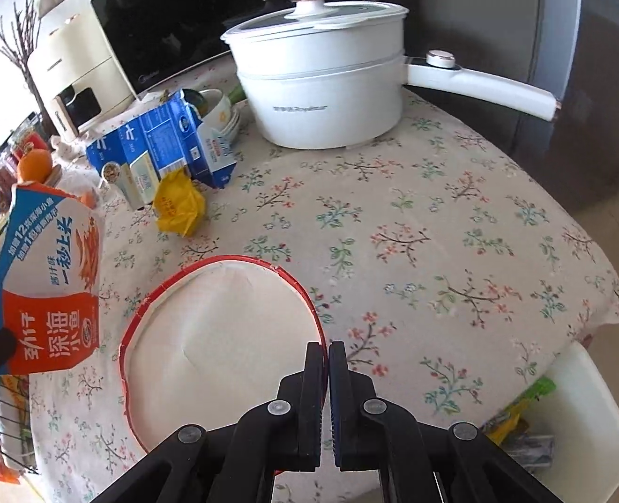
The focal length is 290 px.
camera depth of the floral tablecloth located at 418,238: 261 millimeters
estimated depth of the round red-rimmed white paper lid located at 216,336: 136 millimeters
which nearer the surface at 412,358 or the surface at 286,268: The surface at 412,358
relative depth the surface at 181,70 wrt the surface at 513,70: 92 millimeters
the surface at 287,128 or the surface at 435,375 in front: The surface at 435,375
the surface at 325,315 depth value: 235 millimeters
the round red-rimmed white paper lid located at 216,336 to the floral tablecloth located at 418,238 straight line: 203 millimeters
